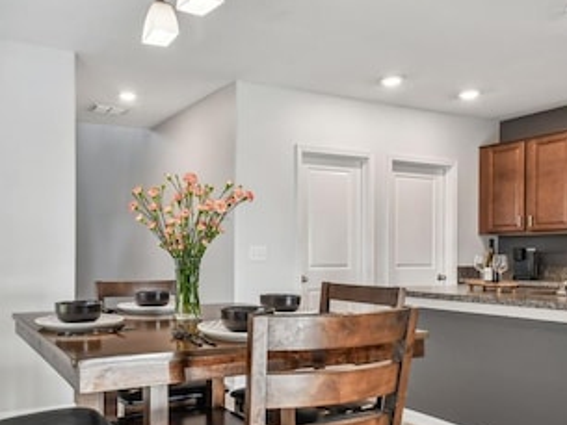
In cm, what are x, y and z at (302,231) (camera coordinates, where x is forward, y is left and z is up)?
(463, -12, -17)

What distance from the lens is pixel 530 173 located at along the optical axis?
5.37 metres

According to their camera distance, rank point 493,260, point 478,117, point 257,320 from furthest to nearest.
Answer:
1. point 478,117
2. point 493,260
3. point 257,320

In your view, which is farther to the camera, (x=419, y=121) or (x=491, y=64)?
(x=419, y=121)

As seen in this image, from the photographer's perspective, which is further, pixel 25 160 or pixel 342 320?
pixel 25 160

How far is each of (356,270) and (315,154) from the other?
1.08 meters

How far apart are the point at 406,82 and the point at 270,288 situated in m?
1.93

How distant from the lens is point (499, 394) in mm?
3272

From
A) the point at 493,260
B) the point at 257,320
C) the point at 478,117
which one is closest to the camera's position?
the point at 257,320

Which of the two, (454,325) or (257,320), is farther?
(454,325)

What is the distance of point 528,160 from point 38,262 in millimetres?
4380

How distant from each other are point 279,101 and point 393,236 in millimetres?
1658

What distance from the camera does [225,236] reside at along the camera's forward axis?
4.20m

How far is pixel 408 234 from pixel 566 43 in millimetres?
2000

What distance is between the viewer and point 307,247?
4.68 meters

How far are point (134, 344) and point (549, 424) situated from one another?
2583 millimetres

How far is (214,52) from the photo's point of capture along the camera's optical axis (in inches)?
145

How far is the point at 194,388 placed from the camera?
211 cm

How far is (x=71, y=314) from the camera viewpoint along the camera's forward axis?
1559 mm

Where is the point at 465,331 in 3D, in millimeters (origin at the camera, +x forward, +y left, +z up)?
(3455, -1058, -731)

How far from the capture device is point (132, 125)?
5485 millimetres

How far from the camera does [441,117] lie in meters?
5.51

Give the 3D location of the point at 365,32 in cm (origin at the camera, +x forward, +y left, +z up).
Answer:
(349, -45, 108)
